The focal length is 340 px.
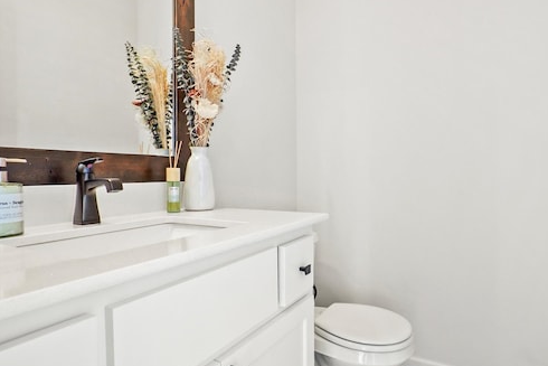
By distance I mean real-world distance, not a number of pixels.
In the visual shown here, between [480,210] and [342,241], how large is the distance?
28.3 inches

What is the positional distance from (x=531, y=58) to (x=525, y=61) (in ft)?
0.08

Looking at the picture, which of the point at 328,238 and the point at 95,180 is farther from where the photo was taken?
the point at 328,238

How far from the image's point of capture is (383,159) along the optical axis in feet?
5.79

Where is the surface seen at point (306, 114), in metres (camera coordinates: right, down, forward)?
(0.20, -0.40, 2.02)

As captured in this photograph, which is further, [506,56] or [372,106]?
[372,106]

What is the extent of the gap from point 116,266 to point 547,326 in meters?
1.75

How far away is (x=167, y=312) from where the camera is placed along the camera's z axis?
560 millimetres

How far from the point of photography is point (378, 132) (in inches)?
70.1

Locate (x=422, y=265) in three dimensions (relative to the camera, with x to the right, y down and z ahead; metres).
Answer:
(0.76, 0.42, 1.66)

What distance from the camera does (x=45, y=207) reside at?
94cm

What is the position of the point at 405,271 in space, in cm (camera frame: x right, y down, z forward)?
(69, 46, 171)

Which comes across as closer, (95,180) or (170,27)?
(95,180)

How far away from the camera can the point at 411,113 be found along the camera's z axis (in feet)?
5.54

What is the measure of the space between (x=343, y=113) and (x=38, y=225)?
1.47 metres

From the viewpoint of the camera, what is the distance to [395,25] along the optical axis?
1.73 m

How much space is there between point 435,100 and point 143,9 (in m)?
1.31

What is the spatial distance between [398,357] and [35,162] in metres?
1.30

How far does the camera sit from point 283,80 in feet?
6.41

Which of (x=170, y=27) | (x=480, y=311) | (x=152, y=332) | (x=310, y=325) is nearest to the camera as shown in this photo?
(x=152, y=332)

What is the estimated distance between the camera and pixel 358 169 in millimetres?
1837

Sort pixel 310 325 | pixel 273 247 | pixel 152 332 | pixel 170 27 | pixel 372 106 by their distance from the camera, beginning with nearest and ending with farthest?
pixel 152 332, pixel 273 247, pixel 310 325, pixel 170 27, pixel 372 106

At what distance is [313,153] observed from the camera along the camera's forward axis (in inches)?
78.3
